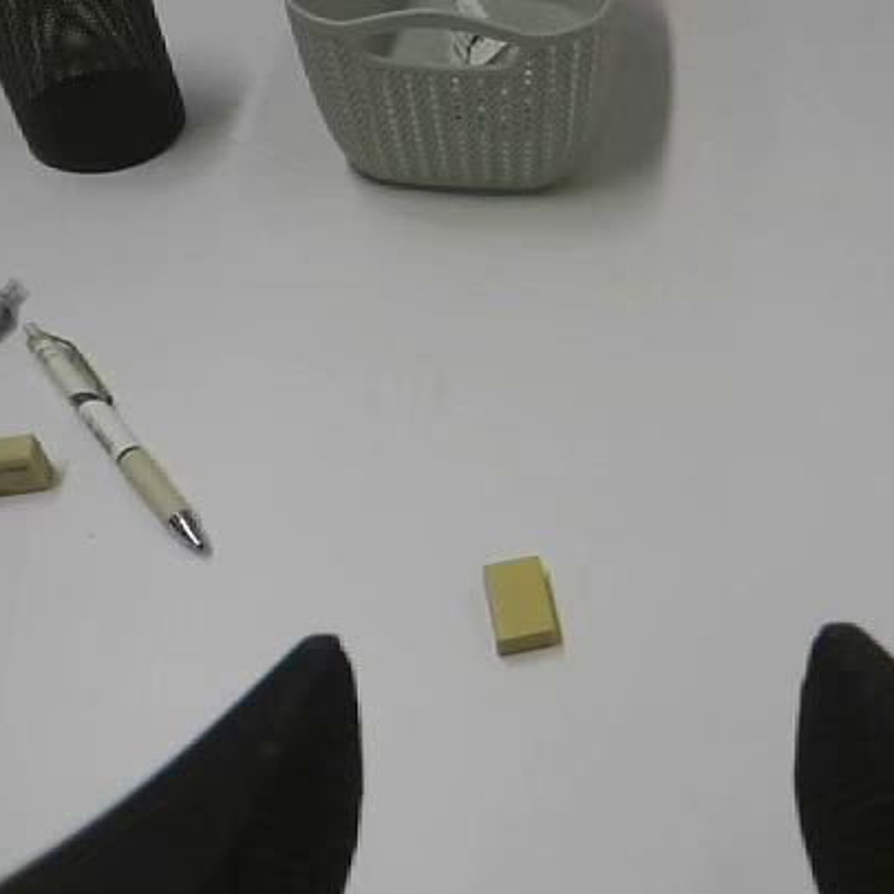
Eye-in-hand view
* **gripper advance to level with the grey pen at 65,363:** 33.2 cm
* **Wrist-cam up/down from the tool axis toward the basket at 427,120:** Up
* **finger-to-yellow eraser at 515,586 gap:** 26.0 cm
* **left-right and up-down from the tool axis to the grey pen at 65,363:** 20.6 cm left; 6.4 cm down
